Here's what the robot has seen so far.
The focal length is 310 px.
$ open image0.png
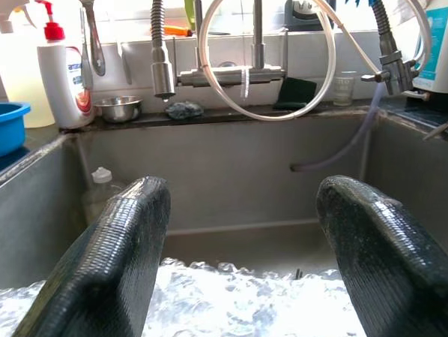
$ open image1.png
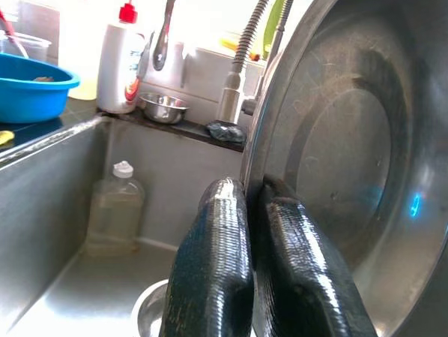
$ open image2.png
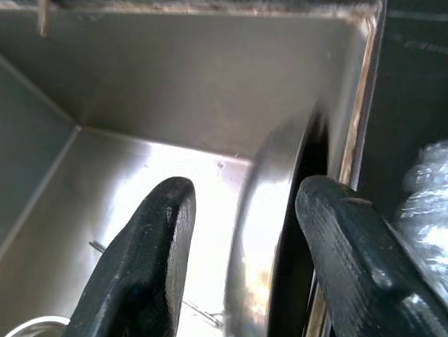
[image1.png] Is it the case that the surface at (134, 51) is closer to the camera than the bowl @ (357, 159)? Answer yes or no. no
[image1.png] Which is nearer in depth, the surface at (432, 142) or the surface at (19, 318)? the surface at (432, 142)
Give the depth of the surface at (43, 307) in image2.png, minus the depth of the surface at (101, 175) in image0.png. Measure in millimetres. -110 mm
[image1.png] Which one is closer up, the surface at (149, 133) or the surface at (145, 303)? the surface at (145, 303)
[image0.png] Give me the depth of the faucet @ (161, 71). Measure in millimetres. approx. 322 mm
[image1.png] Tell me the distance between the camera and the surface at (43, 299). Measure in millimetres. approx. 408 mm
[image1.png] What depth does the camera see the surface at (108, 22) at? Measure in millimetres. approx. 441 mm
